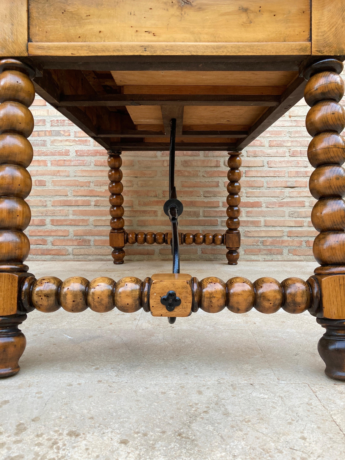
Tell me the distance from the viewpoint to the black iron rod at (171,157). [feet] No need to be exact. Return JSON.
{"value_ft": 5}
What's the z-distance of the red brick at (49,172) from the camera? [feet] No need to be exact. Return JSON.
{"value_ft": 8}
Roughly how much farther back than the point at (86,289) is the point at (114,157)? [feet] No need to be exact. Return JSON.
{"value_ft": 4}
How much distance separates the camera from the bobbin turned leg at (116,207)? [feet] No need to be exact. Return JSON.
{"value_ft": 8}
Find the depth of the point at (87,24). [feet] No need to be exact. Return JSON.
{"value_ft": 3}
Distance of the point at (263,33) from the lens? [feet] No need to be exact. Return JSON.
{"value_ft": 3}
